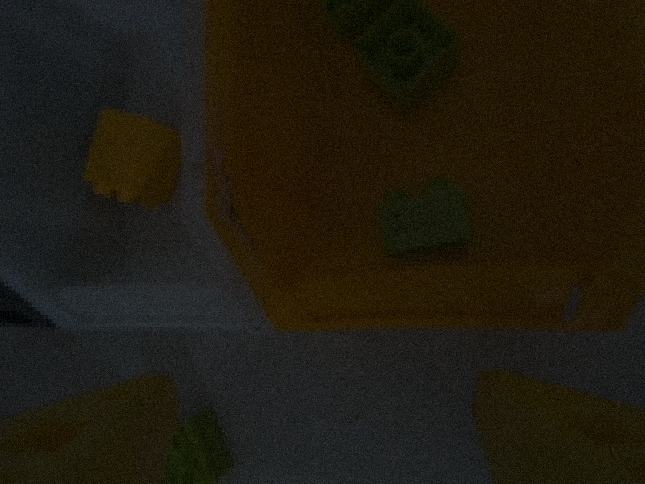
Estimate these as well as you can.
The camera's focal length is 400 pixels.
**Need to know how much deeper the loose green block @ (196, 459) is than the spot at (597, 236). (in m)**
Around 0.069 m, I think.

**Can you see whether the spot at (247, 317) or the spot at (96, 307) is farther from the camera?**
The spot at (96, 307), by depth.

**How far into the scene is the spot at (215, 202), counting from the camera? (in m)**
0.118 m.

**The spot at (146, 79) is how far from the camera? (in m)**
It's about 0.232 m away.

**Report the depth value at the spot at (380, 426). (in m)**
I'd estimate 0.176 m.

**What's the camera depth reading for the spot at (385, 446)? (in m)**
It's about 0.175 m away.

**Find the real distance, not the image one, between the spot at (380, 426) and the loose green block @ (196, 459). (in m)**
I get 0.087 m.

